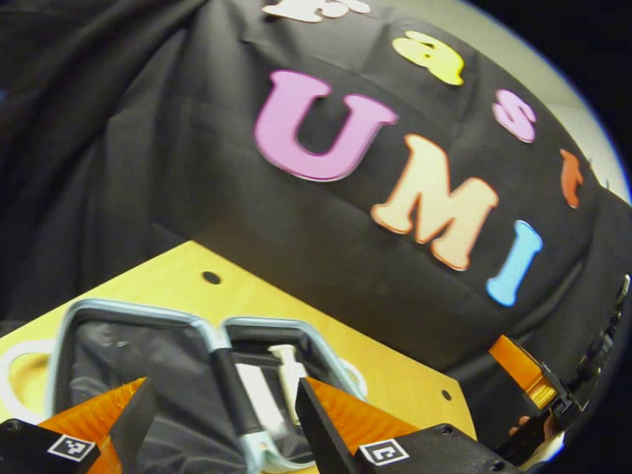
Need depth of the surface at <398, 206> from the camera.
A) 70.1 cm
B) 50.0 cm
A
Say how far the surface at <355, 361> is from the surface at <405, 139>.
A) 32.3 cm
B) 45.9 cm
C) 65.2 cm
C
Estimate the distance between the camera and the surface at <279, 116>.
A) 19.0 cm
B) 28.5 cm
C) 42.9 cm
D) 64.6 cm
D
Tell me the distance between the camera and the surface at <251, 158>.
A) 585.6 cm
B) 68.3 cm
C) 286.2 cm
D) 139.9 cm
B
Looking at this photo, what's the depth of the surface at <74, 395>?
A) 57.7 cm
B) 30.6 cm
C) 8.6 cm
D) 16.2 cm
D
Check whether the distance from the camera to the surface at <257, 108> is below 30 cm.
A) No
B) Yes
A
